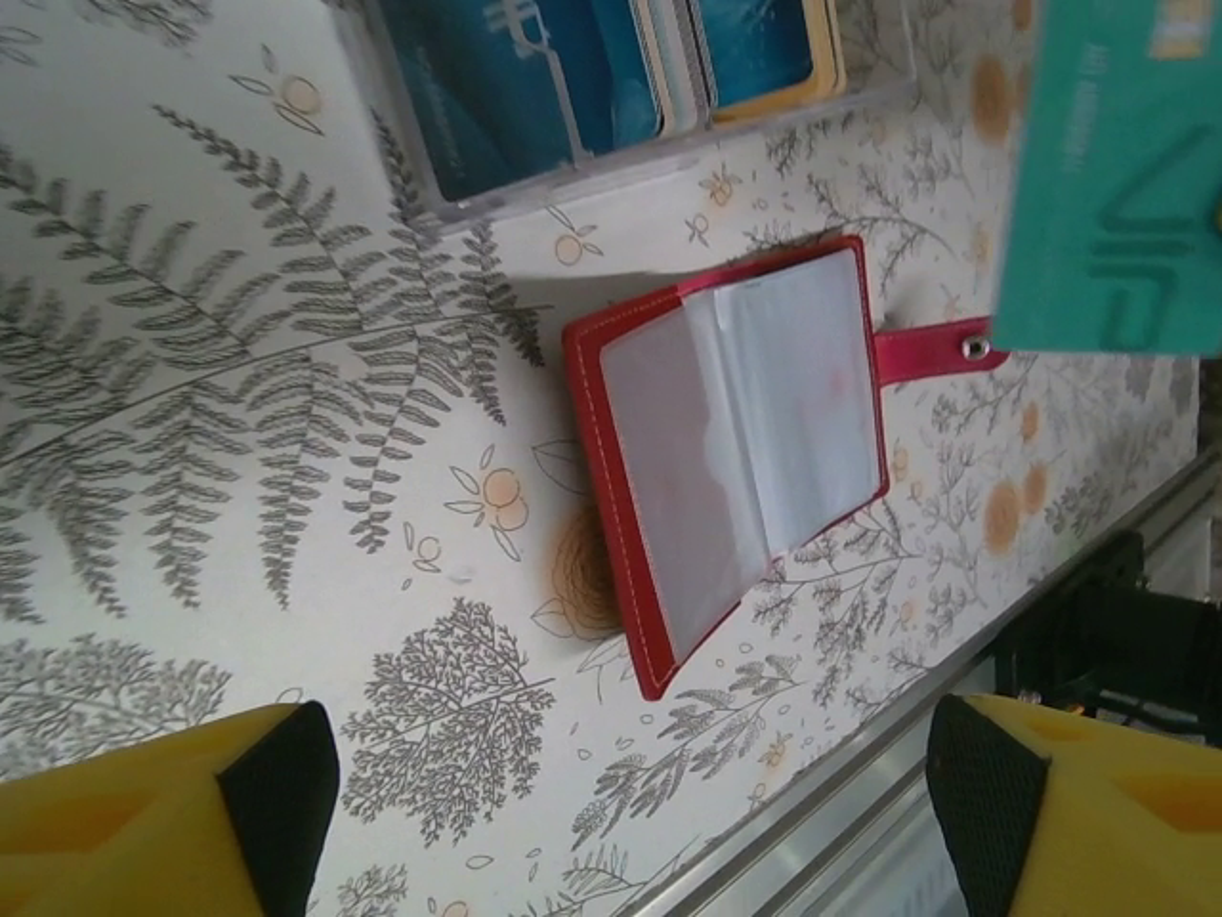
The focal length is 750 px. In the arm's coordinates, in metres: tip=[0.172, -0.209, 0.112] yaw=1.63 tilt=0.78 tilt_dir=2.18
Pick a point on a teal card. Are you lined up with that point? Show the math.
Teal card: at (1114, 256)
Going straight down, the gripper lands at: (346, 588)
Error right in the picture ≈ 0.151 m
Error up in the picture ≈ 0.075 m
Picture right, in the arm's axes = (cos(yaw), sin(yaw)) = (cos(1.63), sin(1.63)) = (-0.059, 0.998)
Picture up, in the arm's axes = (-sin(yaw), cos(yaw)) = (-0.998, -0.059)
Move = error right × picture right + error up × picture up = 0.151 × (-0.059, 0.998) + 0.075 × (-0.998, -0.059) = (-0.084, 0.146) m
Goal = tip + move = (0.172, -0.209) + (-0.084, 0.146) = (0.088, -0.063) m
Length of the move = √((-0.084)² + 0.146²) = 0.168 m
Lined up (within 0.02 m)? 0.168 ≥ 0.02, so no
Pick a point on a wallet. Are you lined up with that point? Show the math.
Wallet: at (728, 400)
Going straight down, the gripper lands at: (346, 588)
Error right in the picture ≈ 0.118 m
Error up in the picture ≈ 0.042 m
Picture right, in the arm's axes = (cos(yaw), sin(yaw)) = (cos(1.63), sin(1.63)) = (-0.059, 0.998)
Picture up, in the arm's axes = (-sin(yaw), cos(yaw)) = (-0.998, -0.059)
Move = error right × picture right + error up × picture up = 0.118 × (-0.059, 0.998) + 0.042 × (-0.998, -0.059) = (-0.049, 0.115) m
Goal = tip + move = (0.172, -0.209) + (-0.049, 0.115) = (0.123, -0.094) m
Length of the move = √((-0.049)² + 0.115²) = 0.125 m
Lined up (within 0.02 m)? 0.125 ≥ 0.02, so no
